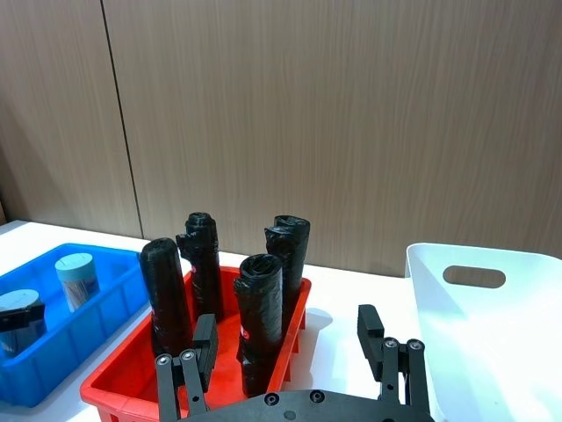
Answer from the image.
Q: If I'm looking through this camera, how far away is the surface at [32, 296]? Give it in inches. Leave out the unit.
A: 16.5
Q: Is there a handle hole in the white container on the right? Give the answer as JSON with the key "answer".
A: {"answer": "yes"}
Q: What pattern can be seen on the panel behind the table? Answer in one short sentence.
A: It has a fine vertical wood grain.
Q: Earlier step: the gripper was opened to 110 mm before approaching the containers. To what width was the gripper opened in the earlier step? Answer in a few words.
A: 110 mm
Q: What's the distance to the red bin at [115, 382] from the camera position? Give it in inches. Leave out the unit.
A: 13.5
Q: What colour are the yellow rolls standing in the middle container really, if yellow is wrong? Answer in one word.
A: Black
